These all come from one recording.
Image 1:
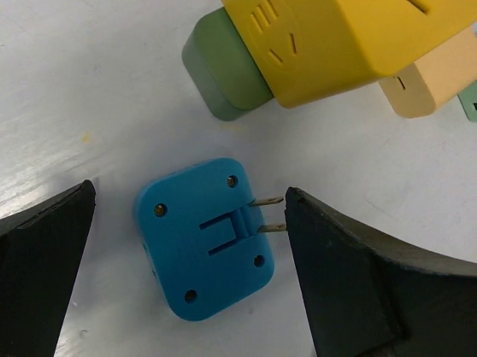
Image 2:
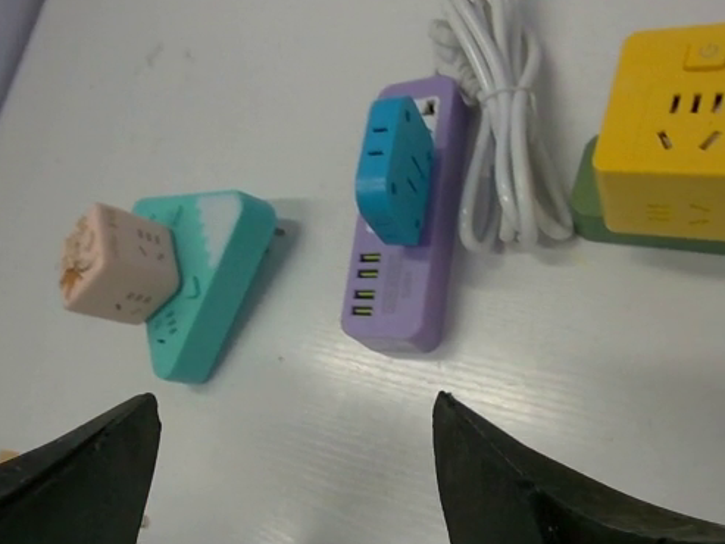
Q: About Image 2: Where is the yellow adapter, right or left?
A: right
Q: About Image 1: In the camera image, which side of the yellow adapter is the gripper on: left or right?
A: left
